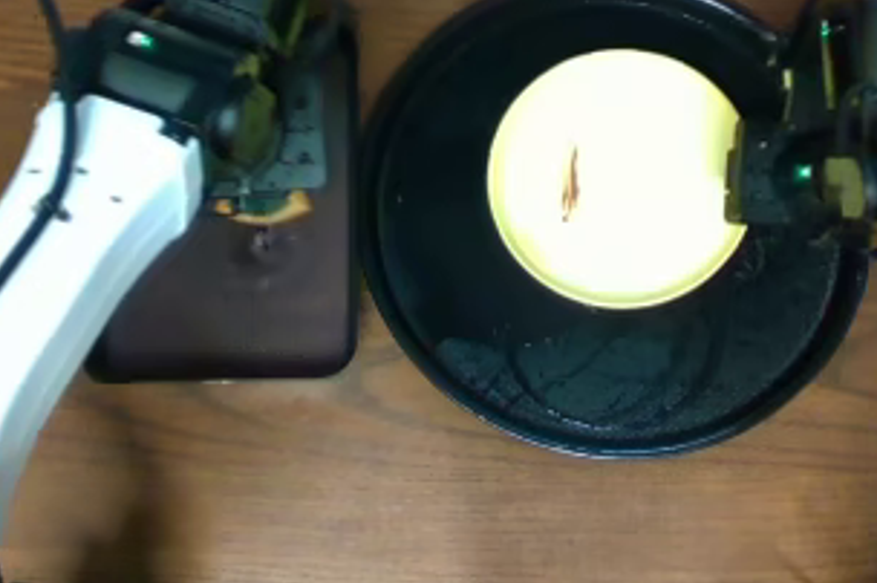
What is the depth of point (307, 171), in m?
0.729
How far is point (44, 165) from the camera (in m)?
0.514
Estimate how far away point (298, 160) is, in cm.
73.0
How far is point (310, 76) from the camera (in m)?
0.732
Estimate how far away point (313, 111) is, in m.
0.731
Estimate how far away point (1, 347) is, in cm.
46.1
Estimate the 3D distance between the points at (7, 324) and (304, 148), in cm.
28.5
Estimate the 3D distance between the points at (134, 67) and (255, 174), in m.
0.187
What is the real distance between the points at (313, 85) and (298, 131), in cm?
2.7
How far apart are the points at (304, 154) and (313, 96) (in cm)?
3.2
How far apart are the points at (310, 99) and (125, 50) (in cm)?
18.8
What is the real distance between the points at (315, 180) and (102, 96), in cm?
20.8
